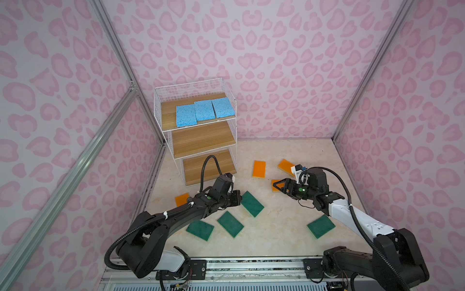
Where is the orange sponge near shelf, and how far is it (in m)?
(259, 167), 1.073 m
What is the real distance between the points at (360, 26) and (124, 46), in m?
1.04
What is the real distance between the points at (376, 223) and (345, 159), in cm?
77.3
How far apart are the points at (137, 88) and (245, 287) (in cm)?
105.8
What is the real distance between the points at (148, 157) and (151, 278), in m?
0.65
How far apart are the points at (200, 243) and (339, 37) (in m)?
1.12
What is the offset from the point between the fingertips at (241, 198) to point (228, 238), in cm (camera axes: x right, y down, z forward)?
-6.1, 17.4, -3.8
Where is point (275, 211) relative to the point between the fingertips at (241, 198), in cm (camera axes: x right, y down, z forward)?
17.0, 7.5, 4.1
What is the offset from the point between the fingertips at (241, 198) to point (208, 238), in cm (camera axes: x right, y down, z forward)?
-15.0, 16.8, -5.0
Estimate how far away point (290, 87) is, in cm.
98.9
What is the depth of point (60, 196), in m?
0.54
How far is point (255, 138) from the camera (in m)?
1.25
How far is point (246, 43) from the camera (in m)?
0.83
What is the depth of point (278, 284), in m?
0.72
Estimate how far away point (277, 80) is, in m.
0.96
